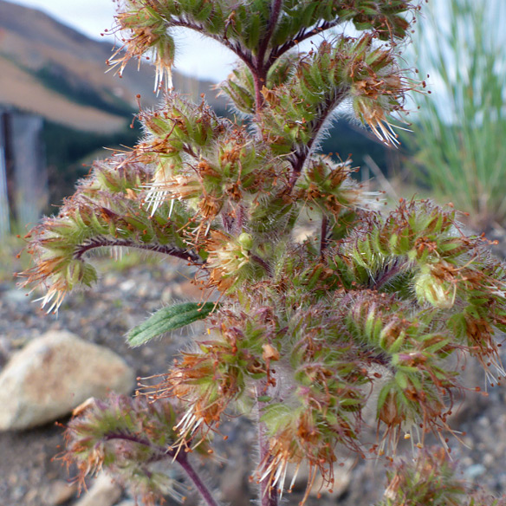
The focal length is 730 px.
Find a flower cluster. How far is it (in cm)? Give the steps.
Location: (127, 443)
Edges: (70, 422), (207, 453)
Apparent size = √((207 - 70)² + (453 - 422)²) = 140 px
Physical size ≈ 3.0 cm
Distance = focal length × physical size / apparent size = 730 × 3.0 / 140 = 15.6 cm
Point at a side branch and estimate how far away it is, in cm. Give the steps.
Location: (137, 246)
Edges: (80, 244), (204, 262)
Apparent size = √((204 - 80)² + (262 - 244)²) = 125 px
Physical size ≈ 2.3 cm
Distance = focal length × physical size / apparent size = 730 × 2.3 / 125 = 13.4 cm
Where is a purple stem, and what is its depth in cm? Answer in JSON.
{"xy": [203, 493], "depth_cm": 16.2}
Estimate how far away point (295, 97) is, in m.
0.12
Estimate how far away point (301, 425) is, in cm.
10.7
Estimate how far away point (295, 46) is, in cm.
13.6
